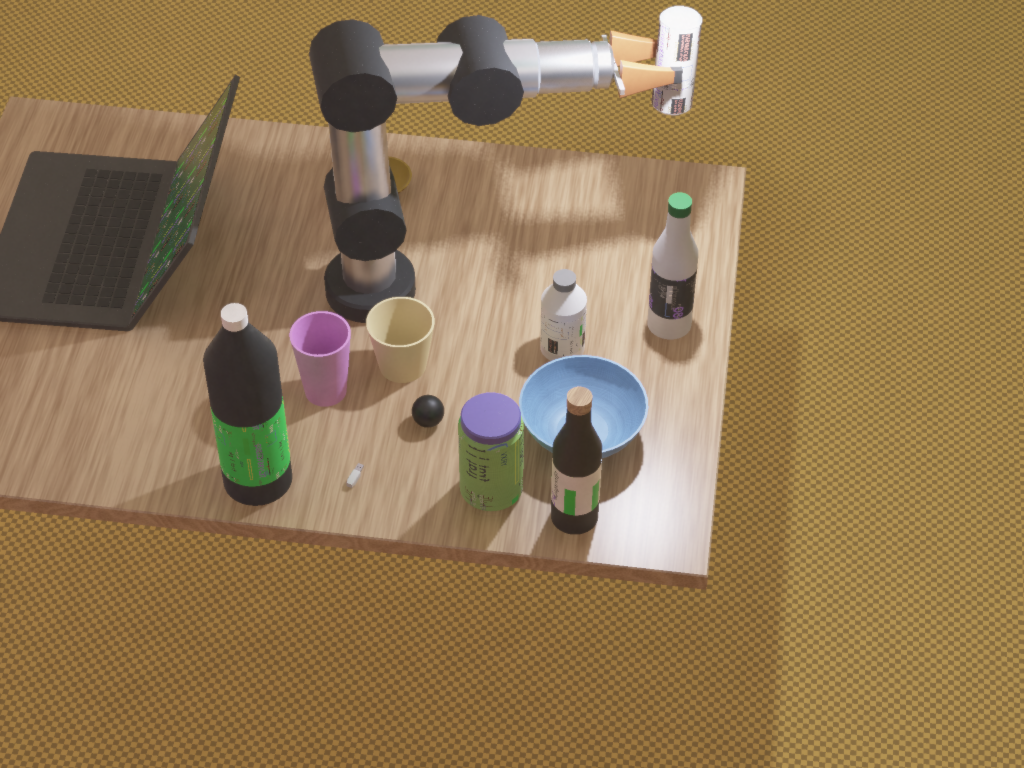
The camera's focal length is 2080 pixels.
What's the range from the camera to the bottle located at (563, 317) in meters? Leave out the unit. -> 2.7
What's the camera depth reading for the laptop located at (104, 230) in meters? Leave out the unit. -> 2.9
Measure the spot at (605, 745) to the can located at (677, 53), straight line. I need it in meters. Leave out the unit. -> 1.2
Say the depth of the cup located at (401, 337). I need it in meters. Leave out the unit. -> 2.8
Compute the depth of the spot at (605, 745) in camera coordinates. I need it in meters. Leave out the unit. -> 3.2
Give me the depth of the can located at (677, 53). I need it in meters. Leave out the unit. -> 2.6
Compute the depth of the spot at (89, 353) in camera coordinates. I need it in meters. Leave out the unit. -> 2.8
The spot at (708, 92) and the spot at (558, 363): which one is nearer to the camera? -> spot at (558, 363)
